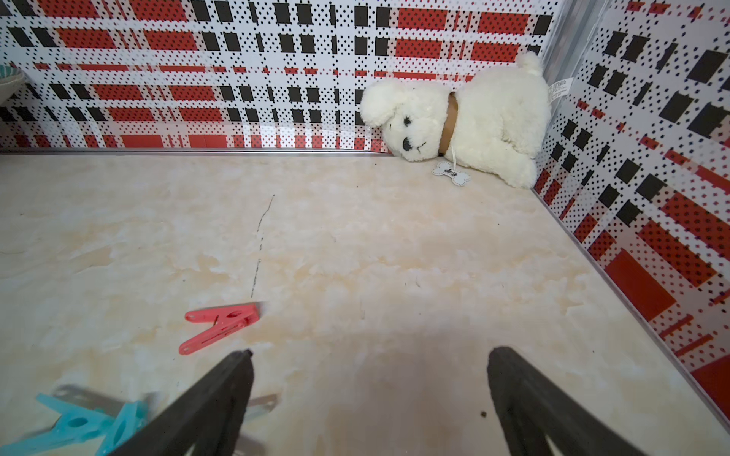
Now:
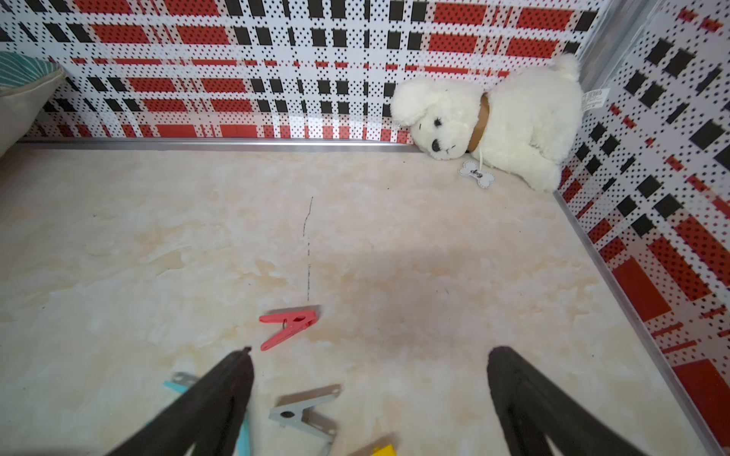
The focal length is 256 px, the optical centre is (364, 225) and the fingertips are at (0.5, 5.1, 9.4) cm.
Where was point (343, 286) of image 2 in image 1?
[296, 281]
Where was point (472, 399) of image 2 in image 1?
[447, 407]
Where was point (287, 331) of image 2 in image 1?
[217, 331]
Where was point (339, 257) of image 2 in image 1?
[295, 251]
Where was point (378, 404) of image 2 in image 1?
[323, 417]
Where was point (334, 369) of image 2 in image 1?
[271, 375]
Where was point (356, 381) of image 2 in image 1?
[298, 389]
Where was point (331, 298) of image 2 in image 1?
[280, 294]
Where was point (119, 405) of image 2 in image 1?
out of view
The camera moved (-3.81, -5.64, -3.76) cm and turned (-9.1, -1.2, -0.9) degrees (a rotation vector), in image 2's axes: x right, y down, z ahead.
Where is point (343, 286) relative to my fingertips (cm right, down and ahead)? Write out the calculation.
Match in image 1: (296, 281)
Lens distortion: small
Corrected for the turn = (296, 281) rotated by (9.1, 1.2, 0.9) degrees = (303, 238)
Shift in y = 238 - 286 = -48 px
Pixels from centre = 238 - 225 = 13 px
Depth = (focal length * move down - pixels from centre * move ahead) / shift = (256 * (-5.64) - 13 * (-3.76)) / (-48) = (-1443.84 - (-48.88)) / (-48) = -1394.96 / (-48) = 29.1 cm
Right of the camera ≈ -2.4 cm
Down from the camera ≈ 6.4 cm
From the fingertips = (right, down, depth) - fingertips = (-2.4, 6.4, 29.1) - (0.5, 5.1, 9.4) = (-2.9, 1.3, 19.7) cm
Between the fingers? no
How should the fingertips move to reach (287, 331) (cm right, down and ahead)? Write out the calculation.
Match in image 1: (217, 331)
Lens distortion: small
Corrected for the turn = (217, 331) rotated by (9.1, 1.2, 0.9) degrees = (230, 283)
Shift in x = 230 - 287 = -57 px
Pixels from centre = 230 - 364 = -134 px
Depth = (focal length * move right - pixels from centre * move ahead) / shift = (256 * (-3.81) - (-134) * (-3.76)) / (-57) = (-975.36 - 503.84) / (-57) = -1479.2 / (-57) = 26.0 cm
Right of the camera ≈ -7.9 cm
Down from the camera ≈ 10.0 cm
From the fingertips = (right, down, depth) - fingertips = (-7.9, 10.0, 26.0) - (0.5, 5.1, 9.4) = (-8.4, 4.9, 16.6) cm
Between the fingers? no
